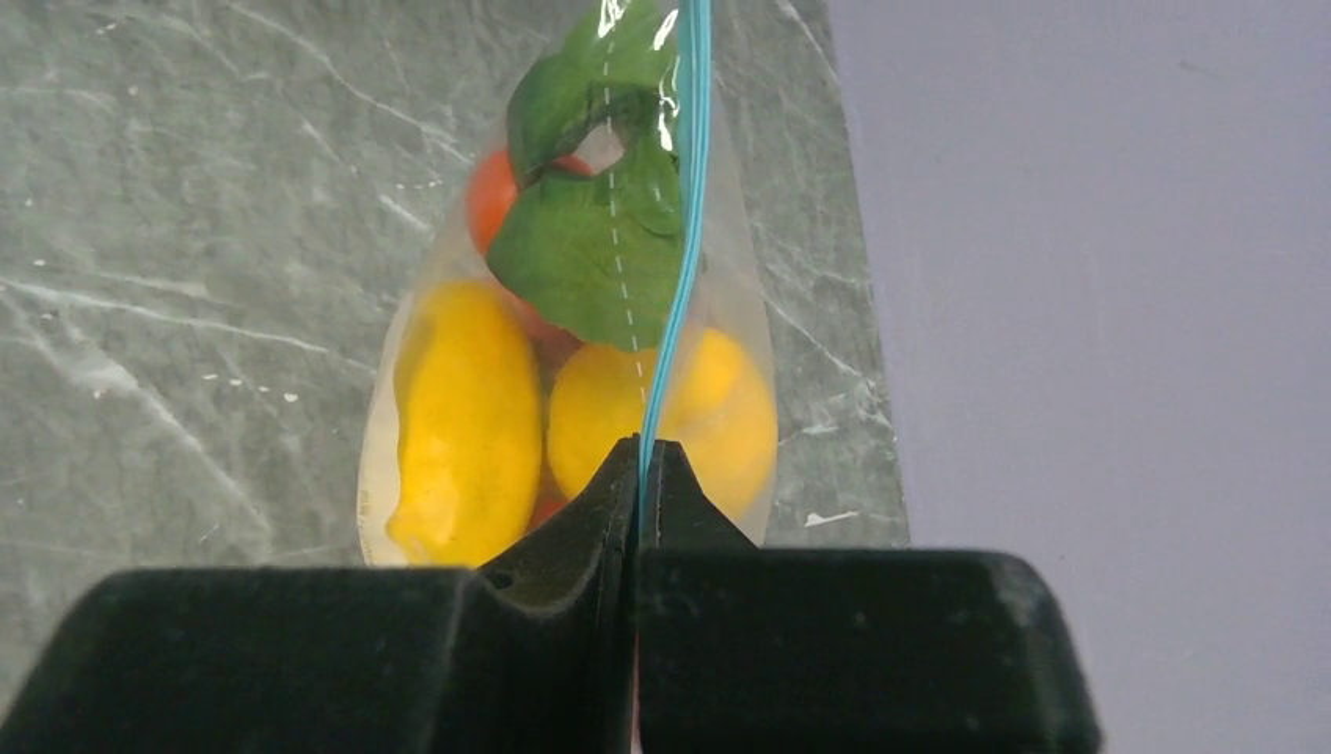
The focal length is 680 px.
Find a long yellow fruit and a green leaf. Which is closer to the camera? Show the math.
Long yellow fruit: pixel (463, 376), depth ≈ 20.4 cm
Green leaf: pixel (584, 258), depth ≈ 15.3 cm
Depths: 15.3 < 20.4
Closer: green leaf
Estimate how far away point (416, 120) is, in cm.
33.5
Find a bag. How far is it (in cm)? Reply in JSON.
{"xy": [482, 439], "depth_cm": 20.0}
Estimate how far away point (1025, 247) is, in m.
0.41
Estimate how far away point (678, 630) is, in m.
0.03
